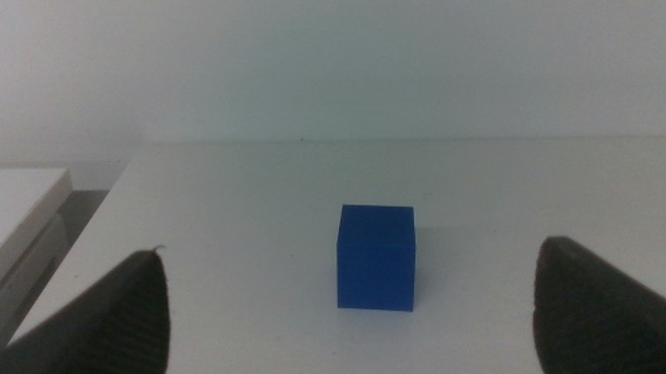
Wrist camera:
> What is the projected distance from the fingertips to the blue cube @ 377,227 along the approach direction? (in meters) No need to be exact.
0.25
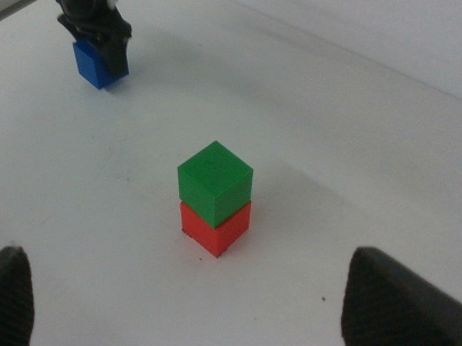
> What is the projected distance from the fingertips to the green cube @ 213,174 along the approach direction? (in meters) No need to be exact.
0.33
